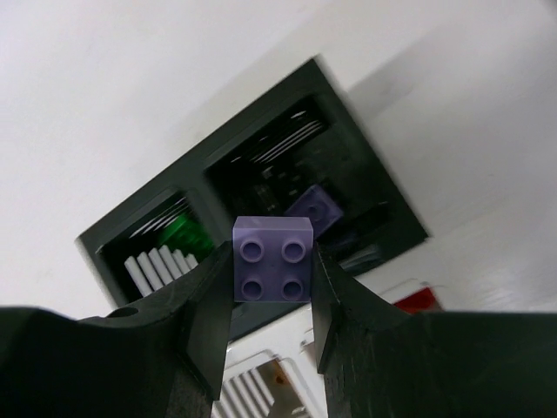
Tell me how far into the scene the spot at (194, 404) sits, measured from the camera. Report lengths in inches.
Close to 3.3 inches.
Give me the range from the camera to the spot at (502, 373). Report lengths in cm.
It's 3.1 centimetres away.
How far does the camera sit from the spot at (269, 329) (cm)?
Roughly 19.2 centimetres from the viewpoint.
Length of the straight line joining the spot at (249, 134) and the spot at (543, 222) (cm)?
Around 23.8 centimetres.
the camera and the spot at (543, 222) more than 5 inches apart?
Yes.
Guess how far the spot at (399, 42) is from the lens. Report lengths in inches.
The camera is 10.9 inches from the spot at (399, 42).
